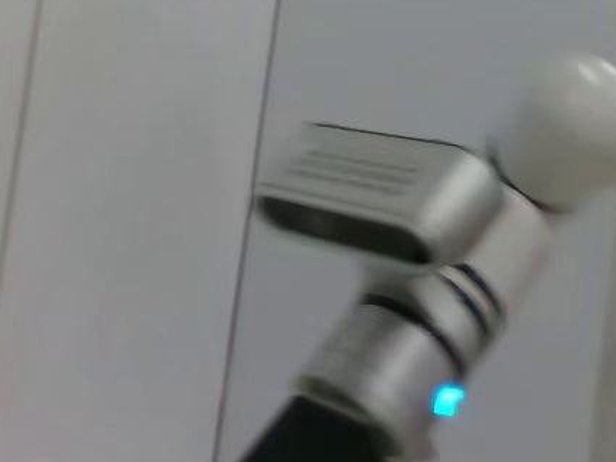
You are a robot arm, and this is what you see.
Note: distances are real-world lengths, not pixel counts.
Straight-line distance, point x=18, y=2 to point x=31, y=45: 0.031 m.
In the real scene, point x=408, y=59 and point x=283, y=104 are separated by 0.142 m, point to point.
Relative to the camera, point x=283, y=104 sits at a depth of 0.947 m.
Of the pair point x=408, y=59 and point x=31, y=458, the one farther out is point x=408, y=59.
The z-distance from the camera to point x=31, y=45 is 0.617 m.
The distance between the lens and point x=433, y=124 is 0.922 m.
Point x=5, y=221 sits 0.618 m from the camera.
